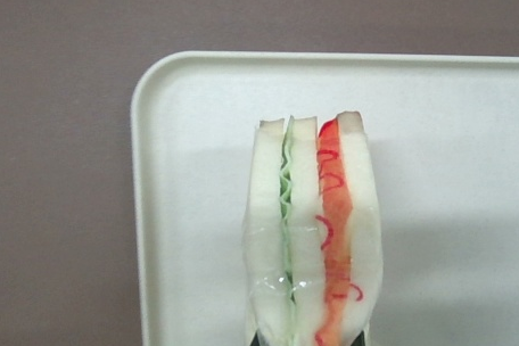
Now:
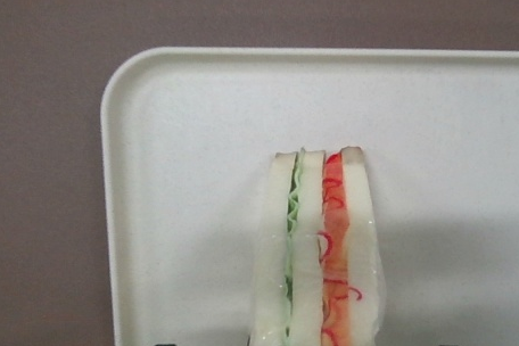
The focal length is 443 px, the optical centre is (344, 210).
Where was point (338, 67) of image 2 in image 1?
[347, 70]
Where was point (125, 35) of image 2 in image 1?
[153, 40]
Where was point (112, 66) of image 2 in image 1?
[140, 68]
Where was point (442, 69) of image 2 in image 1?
[442, 73]
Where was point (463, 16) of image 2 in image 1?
[462, 23]
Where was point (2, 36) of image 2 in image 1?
[42, 41]
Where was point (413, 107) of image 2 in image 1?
[415, 107]
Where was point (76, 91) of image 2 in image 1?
[108, 91]
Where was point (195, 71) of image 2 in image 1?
[216, 72]
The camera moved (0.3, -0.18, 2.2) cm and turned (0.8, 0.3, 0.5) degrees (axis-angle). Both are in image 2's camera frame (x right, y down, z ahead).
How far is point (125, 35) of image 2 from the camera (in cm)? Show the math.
Match in image 1: (153, 40)
Lens distortion: small
Without the rotation = (153, 40) rotated by (-0.8, -0.3, -0.5) degrees = (150, 48)
Parallax in x = 150 - 125 = 25 px
Pixels from centre = 150 - 344 = -194 px
Depth = (focal length · move right - pixels from centre · move ahead) / parallax = (443 · 0.3 - (-194) · 2.2) / 25 = (132.9 - (-426.8)) / 25 = 559.7 / 25 = 22.4 cm
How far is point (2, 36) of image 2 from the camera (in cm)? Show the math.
Match in image 1: (42, 41)
Lens distortion: small
Without the rotation = (42, 41) rotated by (-0.8, -0.3, -0.5) degrees = (39, 50)
Parallax in x = 39 - 2 = 37 px
Pixels from centre = 39 - 344 = -305 px
Depth = (focal length · move right - pixels from centre · move ahead) / parallax = (443 · 0.3 - (-305) · 2.2) / 37 = (132.9 - (-671)) / 37 = 803.9 / 37 = 21.7 cm
